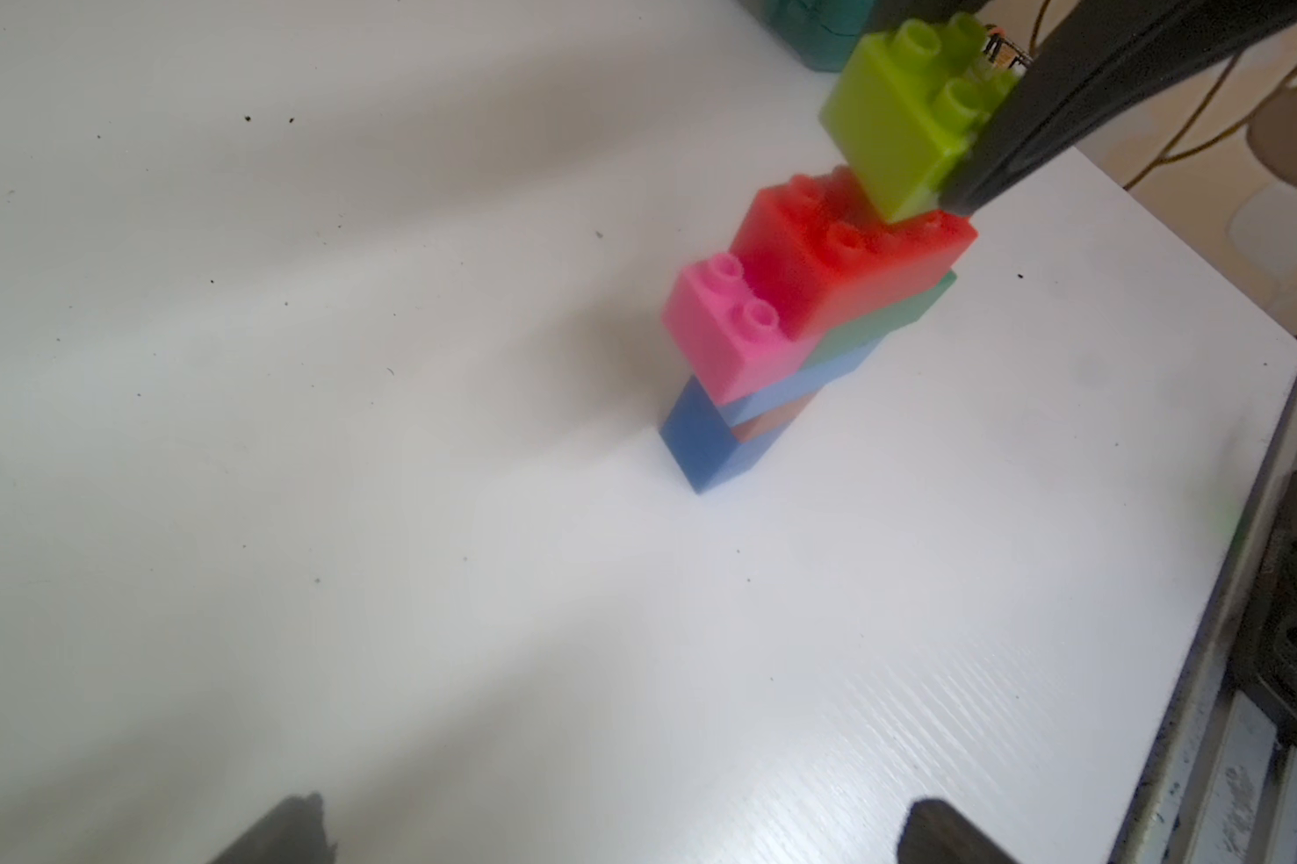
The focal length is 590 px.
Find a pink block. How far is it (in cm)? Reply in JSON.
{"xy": [726, 327], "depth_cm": 16.2}
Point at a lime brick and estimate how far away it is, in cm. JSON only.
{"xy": [919, 90], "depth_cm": 13.0}
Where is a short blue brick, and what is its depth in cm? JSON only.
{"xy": [709, 451], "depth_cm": 22.3}
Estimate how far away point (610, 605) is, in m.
0.207
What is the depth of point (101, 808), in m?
0.149
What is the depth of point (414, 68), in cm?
30.0
